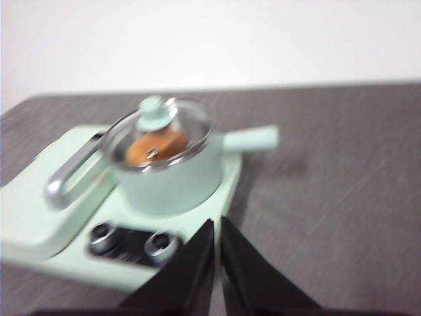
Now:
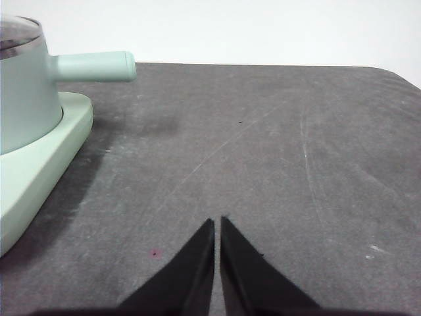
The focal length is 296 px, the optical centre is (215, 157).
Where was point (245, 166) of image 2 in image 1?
[371, 219]
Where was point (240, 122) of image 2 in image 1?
[366, 164]
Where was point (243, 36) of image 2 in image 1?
[373, 57]
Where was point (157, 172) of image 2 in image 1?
[291, 218]
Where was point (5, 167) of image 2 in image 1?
[195, 221]
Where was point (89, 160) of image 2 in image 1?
[238, 201]
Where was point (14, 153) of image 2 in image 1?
[198, 209]
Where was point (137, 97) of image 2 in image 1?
hidden
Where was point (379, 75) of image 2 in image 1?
out of view
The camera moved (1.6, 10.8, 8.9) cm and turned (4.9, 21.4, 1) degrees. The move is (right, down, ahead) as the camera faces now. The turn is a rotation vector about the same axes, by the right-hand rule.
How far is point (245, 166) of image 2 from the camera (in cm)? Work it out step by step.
Match in image 1: (371, 219)
Lens distortion: small
With the camera's turn undone = (371, 219) rotated by (-4.9, -21.4, -1) degrees = (251, 236)
Shift in y = 236 - 166 = 70 px
Pixels from centre = 236 - 157 = 79 px
Depth = (focal length * move down - pixels from centre * move ahead) / shift = (296 * 10.8 - 79 * 8.9) / 70 = (3196.8 - 703.1) / 70 = 2493.7 / 70 = 35.6 cm
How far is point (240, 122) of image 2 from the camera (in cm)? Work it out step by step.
Match in image 1: (366, 164)
Lens distortion: small
With the camera's turn undone = (366, 164) rotated by (-4.9, -21.4, -1) degrees = (245, 186)
Shift in y = 186 - 122 = 64 px
Pixels from centre = 186 - 157 = 29 px
Depth = (focal length * move down - pixels from centre * move ahead) / shift = (296 * 10.8 - 29 * 8.9) / 64 = (3196.8 - 258.1) / 64 = 2938.7 / 64 = 45.9 cm
